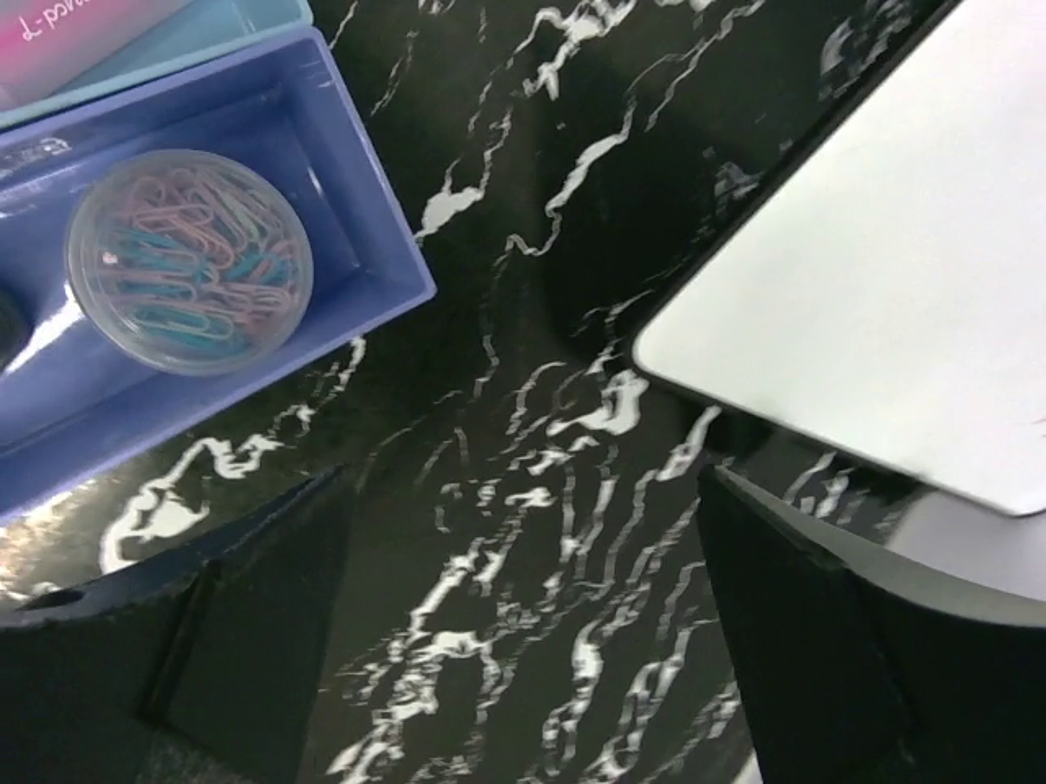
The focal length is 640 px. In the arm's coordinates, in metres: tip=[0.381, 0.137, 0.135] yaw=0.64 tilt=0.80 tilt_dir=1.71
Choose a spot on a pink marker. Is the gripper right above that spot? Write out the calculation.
Pink marker: at (53, 40)
Going straight down, the gripper lands at: (387, 395)
Error right in the picture ≈ -0.094 m
Error up in the picture ≈ 0.113 m
Picture right, in the arm's axes = (cos(yaw), sin(yaw)) = (cos(0.64), sin(0.64)) = (0.802, 0.597)
Picture up, in the arm's axes = (-sin(yaw), cos(yaw)) = (-0.597, 0.802)
Move = error right × picture right + error up × picture up = -0.094 × (0.802, 0.597) + 0.113 × (-0.597, 0.802) = (-0.143, 0.035) m
New position = tip + move = (0.381, 0.137) + (-0.143, 0.035) = (0.238, 0.172) m
Distance to move = √((-0.143)² + 0.035²) = 0.147 m
Lined up (within 0.02 m)? 0.147 ≥ 0.02, so no
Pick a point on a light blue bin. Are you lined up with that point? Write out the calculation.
Light blue bin: at (208, 28)
Going straight down, the gripper lands at: (387, 395)
Error right in the picture ≈ -0.055 m
Error up in the picture ≈ 0.127 m
Picture right, in the arm's axes = (cos(yaw), sin(yaw)) = (cos(0.64), sin(0.64)) = (0.802, 0.597)
Picture up, in the arm's axes = (-sin(yaw), cos(yaw)) = (-0.597, 0.802)
Move = error right × picture right + error up × picture up = -0.055 × (0.802, 0.597) + 0.127 × (-0.597, 0.802) = (-0.120, 0.069) m
New position = tip + move = (0.381, 0.137) + (-0.120, 0.069) = (0.261, 0.206) m
Distance to move = √((-0.120)² + 0.069²) = 0.138 m
Lined up (within 0.02 m)? 0.138 ≥ 0.02, so no
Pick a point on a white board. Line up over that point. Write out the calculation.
White board: at (870, 317)
Going straight down, the gripper lands at: (387, 395)
Error right in the picture ≈ 0.198 m
Error up in the picture ≈ 0.028 m
Picture right, in the arm's axes = (cos(yaw), sin(yaw)) = (cos(0.64), sin(0.64)) = (0.802, 0.597)
Picture up, in the arm's axes = (-sin(yaw), cos(yaw)) = (-0.597, 0.802)
Move = error right × picture right + error up × picture up = 0.198 × (0.802, 0.597) + 0.028 × (-0.597, 0.802) = (0.142, 0.141) m
New position = tip + move = (0.381, 0.137) + (0.142, 0.141) = (0.523, 0.278) m
Distance to move = √(0.142² + 0.141²) = 0.200 m
Lined up to begin with (within 0.02 m)? 0.200 ≥ 0.02, so no
